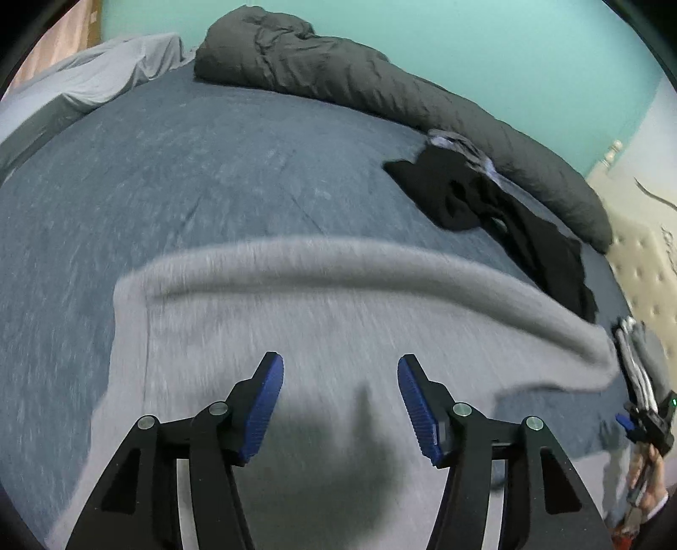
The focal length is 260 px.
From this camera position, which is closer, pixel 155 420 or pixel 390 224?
pixel 155 420

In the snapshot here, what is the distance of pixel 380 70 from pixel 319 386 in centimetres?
71.3

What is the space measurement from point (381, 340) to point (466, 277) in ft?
0.350

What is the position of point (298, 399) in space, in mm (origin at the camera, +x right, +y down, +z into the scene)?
(-29, 77, 168)

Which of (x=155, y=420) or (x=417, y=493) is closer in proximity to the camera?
(x=155, y=420)

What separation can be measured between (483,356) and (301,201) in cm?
27.4

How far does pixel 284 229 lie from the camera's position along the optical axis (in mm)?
269

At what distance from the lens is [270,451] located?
14.2cm

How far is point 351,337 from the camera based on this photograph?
0.674 feet

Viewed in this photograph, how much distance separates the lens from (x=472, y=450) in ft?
0.180

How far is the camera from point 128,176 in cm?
23.8

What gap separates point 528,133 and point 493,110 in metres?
0.221

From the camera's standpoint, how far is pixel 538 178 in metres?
0.638

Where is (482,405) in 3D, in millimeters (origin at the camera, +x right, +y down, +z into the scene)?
(133, 110, 200)

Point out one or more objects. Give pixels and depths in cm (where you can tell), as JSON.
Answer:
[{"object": "crumpled black garment", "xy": [499, 212], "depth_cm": 39.9}, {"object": "long dark grey quilted duvet", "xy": [381, 89], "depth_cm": 50.8}, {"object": "light grey knitted garment", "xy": [339, 305], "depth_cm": 21.5}, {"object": "pale grey pillow", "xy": [97, 76]}, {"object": "blue-grey heathered bed sheet", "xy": [191, 169], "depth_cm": 28.0}, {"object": "turquoise wall", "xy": [487, 42]}]

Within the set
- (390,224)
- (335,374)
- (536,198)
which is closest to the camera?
(335,374)

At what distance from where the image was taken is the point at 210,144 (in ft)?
1.064

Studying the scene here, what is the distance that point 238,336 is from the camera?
0.581 ft
